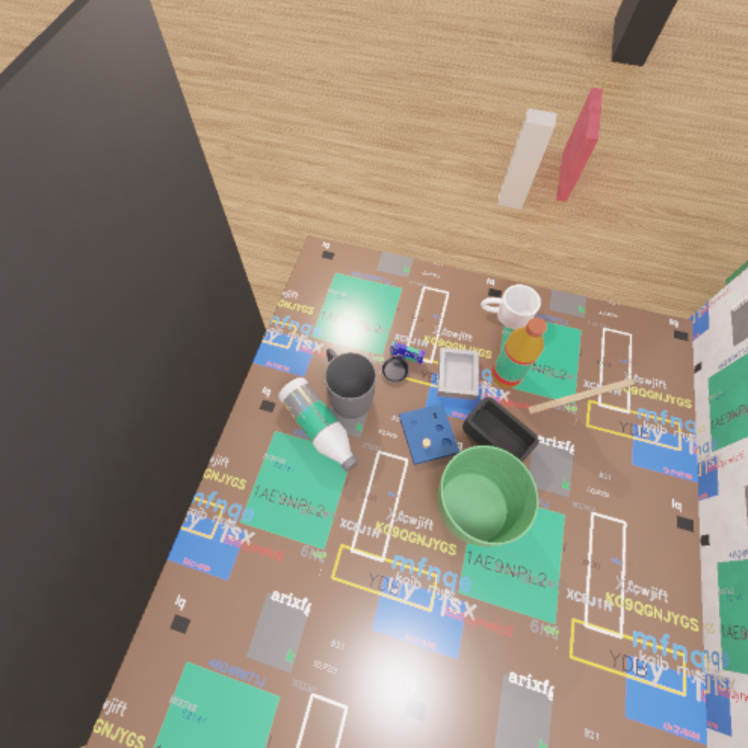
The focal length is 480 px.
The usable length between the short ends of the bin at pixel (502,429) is 10 cm.
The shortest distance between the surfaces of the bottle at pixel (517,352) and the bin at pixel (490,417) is 5 cm.
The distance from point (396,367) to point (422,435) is 15 cm.
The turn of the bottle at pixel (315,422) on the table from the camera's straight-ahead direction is 42°.
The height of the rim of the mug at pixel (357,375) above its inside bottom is 11 cm.
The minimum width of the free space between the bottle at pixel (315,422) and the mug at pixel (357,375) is 1 cm.
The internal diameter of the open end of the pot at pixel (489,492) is 14 cm.
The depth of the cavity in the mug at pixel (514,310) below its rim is 5 cm.
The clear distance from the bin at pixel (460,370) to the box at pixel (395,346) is 3 cm.
